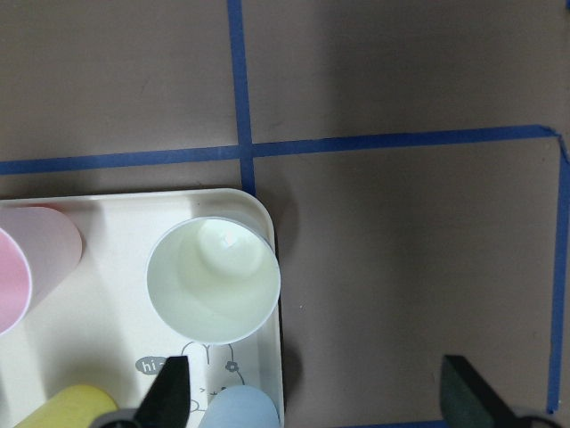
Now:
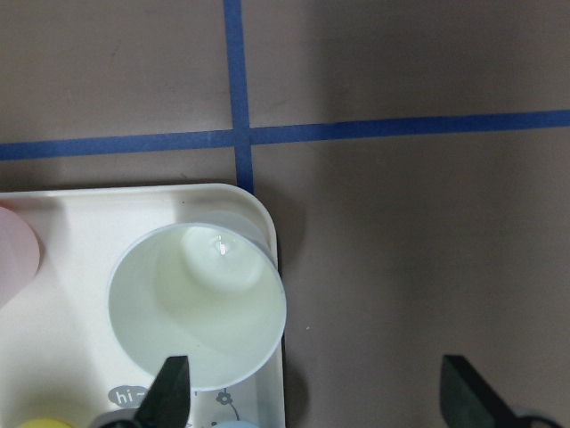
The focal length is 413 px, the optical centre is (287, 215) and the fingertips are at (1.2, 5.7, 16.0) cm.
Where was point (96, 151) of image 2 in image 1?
[128, 163]
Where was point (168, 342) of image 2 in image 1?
[188, 312]
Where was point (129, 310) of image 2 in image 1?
[158, 286]
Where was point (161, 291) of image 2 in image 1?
[182, 273]
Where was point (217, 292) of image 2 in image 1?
[226, 276]
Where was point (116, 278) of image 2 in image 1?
[148, 260]
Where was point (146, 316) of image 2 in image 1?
[173, 291]
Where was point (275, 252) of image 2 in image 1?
[273, 243]
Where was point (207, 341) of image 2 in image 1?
[218, 312]
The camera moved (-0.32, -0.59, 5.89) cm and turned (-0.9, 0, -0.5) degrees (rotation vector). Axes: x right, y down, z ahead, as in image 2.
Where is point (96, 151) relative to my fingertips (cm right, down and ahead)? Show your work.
Same point in image 1: (128, 163)
Lens distortion: small
With the camera's turn undone = (128, 163) rotated by (0.9, 0, 0.5) degrees = (128, 155)
Shift in x = 128 − 96 = 32 px
Pixels from centre = 128 − 287 = -159 px
Depth = (focal length × move right − pixels from centre × move ahead) ÷ shift = (413 × (-0.32) − (-159) × 5.89) ÷ 32 = (-132.16 − (-936.51)) ÷ 32 = 804.35 ÷ 32 = 25.1 cm
Right of the camera = (x − centre x) × depth ÷ focal length = (96 − 287) × 25.1 ÷ 413 = -11.6 cm
Down from the camera = (y − centre y) × depth ÷ focal length = (151 − 215) × 25.1 ÷ 413 = -3.9 cm
From the fingertips = (right, down, depth) − fingertips = (-11.6, -3.9, 25.1) − (1.2, 5.7, 16.0) = (-12.8, -9.6, 9.1) cm
If I closed now, would that point be between the fingertips? no
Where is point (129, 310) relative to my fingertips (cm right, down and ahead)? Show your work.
Same point in image 1: (158, 286)
Lens distortion: small
With the camera's turn undone = (158, 286) rotated by (0.9, 0, 0.5) degrees = (158, 278)
Shift in y = 278 − 310 = -32 px
Pixels from centre = 278 − 215 = 63 px
Depth = (focal length × move down − pixels from centre × move ahead) ÷ shift = (413 × (-0.59) − 63 × 5.89) ÷ (-32) = (-243.67 − 371.07) ÷ (-32) = -614.74 ÷ (-32) = 19.2 cm
Right of the camera = (x − centre x) × depth ÷ focal length = (129 − 287) × 19.2 ÷ 413 = -7.3 cm
Down from the camera = (y − centre y) × depth ÷ focal length = (310 − 215) × 19.2 ÷ 413 = 4.4 cm
From the fingertips = (right, down, depth) − fingertips = (-7.3, 4.4, 19.2) − (1.2, 5.7, 16.0) = (-8.5, -1.3, 3.2) cm
If I closed now, would that point be between the fingertips? no
